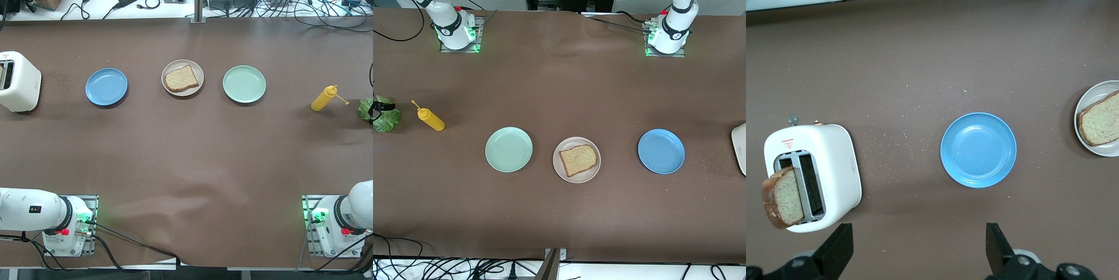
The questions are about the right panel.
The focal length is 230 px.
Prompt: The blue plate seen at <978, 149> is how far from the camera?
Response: Approximately 60.3 centimetres.

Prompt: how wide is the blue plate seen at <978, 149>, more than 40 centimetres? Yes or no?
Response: No

